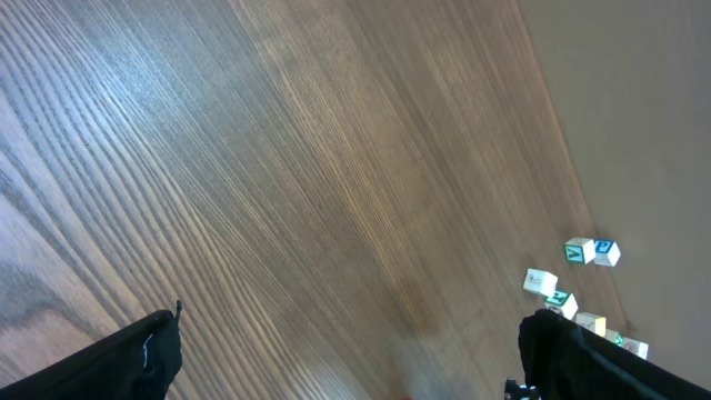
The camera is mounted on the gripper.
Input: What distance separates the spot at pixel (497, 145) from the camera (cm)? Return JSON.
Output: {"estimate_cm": 47.9}
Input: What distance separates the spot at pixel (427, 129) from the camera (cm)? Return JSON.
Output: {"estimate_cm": 41.8}
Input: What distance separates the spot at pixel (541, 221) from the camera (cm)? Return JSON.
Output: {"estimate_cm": 52.8}
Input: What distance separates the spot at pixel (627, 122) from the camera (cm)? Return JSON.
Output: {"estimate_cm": 48.2}
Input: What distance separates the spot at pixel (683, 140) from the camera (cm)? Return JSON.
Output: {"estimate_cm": 44.5}
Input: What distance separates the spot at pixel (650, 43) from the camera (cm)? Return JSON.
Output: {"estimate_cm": 41.7}
